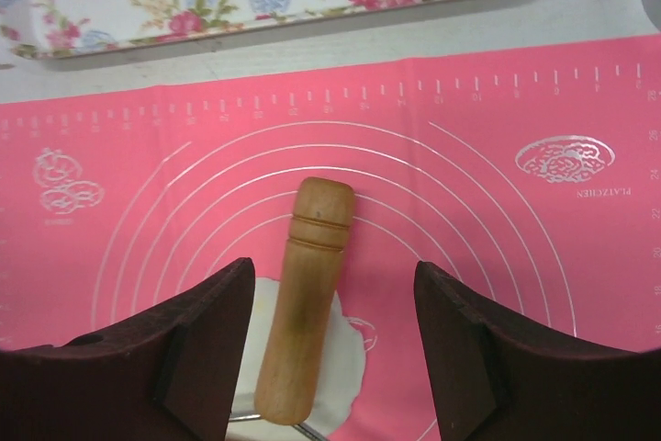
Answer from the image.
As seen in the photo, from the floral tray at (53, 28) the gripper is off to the right.
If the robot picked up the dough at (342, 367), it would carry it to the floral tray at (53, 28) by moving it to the left in the frame.
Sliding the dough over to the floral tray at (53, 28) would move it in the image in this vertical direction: up.
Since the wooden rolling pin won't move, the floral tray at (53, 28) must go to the right in the image to meet it.
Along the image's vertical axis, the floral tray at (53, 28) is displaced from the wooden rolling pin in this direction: up.
